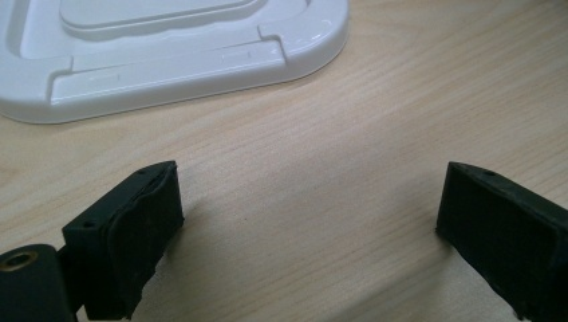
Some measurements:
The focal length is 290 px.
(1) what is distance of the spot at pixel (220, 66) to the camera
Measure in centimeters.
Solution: 12.0 centimeters.
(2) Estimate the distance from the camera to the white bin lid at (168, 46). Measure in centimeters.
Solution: 12.9 centimeters.
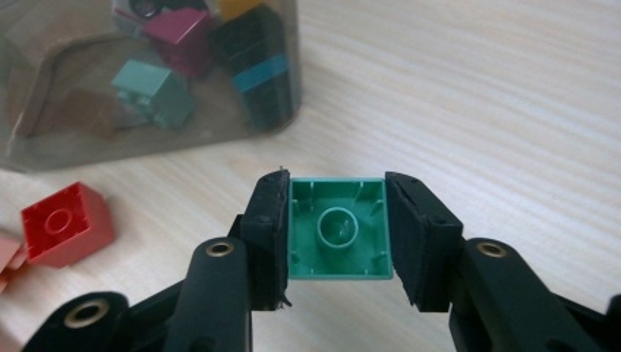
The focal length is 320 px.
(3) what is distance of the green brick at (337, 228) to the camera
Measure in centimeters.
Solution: 9.6 centimeters.
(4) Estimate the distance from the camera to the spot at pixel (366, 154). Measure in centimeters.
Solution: 18.6 centimeters.
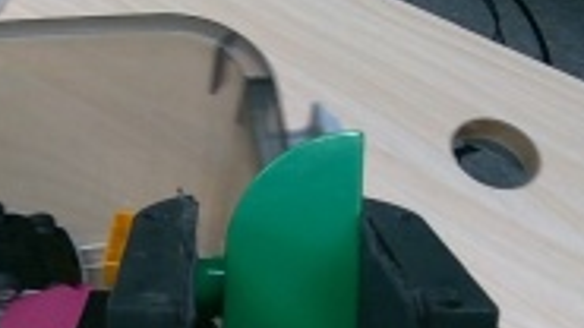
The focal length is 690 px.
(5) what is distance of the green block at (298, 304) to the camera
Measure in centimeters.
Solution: 9.8 centimeters.
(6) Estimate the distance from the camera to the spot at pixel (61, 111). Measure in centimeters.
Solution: 27.1 centimeters.
